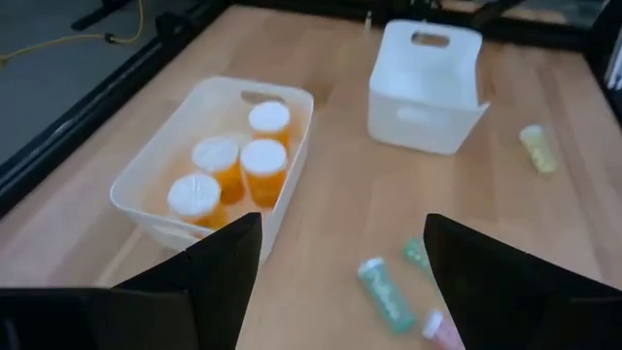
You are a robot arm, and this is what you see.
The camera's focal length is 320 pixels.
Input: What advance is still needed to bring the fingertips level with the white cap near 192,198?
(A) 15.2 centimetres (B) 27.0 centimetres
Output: (A)
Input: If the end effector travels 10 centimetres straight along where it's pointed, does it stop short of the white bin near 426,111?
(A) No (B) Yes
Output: (B)
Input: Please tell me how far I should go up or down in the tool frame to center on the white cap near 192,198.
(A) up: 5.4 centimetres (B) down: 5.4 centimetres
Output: (B)
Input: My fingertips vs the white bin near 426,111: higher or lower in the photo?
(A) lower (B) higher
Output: (A)
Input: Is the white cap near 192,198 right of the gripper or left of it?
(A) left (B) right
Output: (A)
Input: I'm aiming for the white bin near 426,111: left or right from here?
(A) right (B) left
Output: (A)
